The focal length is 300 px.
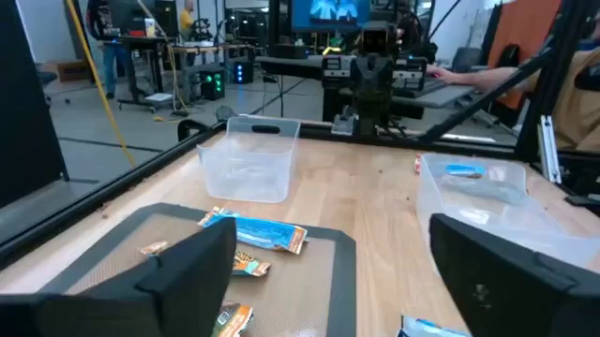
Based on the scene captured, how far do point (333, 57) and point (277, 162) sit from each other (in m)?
0.249

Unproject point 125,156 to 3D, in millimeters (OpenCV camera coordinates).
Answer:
(-1587, -134, 2697)

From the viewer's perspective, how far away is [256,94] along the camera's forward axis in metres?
4.651

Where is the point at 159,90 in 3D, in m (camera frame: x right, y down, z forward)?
(-2.032, -1.161, 4.298)

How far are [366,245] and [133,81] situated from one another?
4377 millimetres

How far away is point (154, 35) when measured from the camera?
358.1cm

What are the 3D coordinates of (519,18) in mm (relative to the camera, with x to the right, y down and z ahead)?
(3081, -2179, 4253)

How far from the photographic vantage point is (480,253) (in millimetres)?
80

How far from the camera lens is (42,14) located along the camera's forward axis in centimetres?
442.4

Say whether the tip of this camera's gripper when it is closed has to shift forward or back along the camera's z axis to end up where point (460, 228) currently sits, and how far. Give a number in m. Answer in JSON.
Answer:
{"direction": "back", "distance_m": 0.018}

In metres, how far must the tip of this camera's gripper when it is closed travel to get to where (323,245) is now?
0.276

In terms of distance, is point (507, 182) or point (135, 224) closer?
point (135, 224)

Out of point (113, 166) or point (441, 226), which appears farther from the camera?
point (113, 166)

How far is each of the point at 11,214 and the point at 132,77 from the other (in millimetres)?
2587

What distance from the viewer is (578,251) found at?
0.284m

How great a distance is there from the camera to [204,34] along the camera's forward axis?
14.483ft

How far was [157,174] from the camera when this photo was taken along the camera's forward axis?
0.534 m

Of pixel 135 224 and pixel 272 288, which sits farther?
pixel 135 224

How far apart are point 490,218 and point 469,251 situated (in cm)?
43.2

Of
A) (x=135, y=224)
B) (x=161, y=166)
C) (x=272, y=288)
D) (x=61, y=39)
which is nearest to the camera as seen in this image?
(x=272, y=288)

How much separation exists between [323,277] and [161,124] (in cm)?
373.9

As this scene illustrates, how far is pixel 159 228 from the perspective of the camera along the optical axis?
389 mm

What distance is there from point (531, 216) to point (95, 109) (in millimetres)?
4891

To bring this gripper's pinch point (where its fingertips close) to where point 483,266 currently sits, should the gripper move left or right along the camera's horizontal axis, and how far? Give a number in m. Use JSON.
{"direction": "right", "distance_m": 0.037}

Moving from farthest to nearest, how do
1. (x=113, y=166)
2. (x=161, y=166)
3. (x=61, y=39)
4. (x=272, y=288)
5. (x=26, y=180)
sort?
1. (x=61, y=39)
2. (x=113, y=166)
3. (x=26, y=180)
4. (x=161, y=166)
5. (x=272, y=288)

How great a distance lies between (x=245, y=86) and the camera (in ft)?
17.231

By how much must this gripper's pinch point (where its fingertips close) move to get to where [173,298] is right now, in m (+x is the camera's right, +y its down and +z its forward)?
(-0.038, 0.008, -0.044)
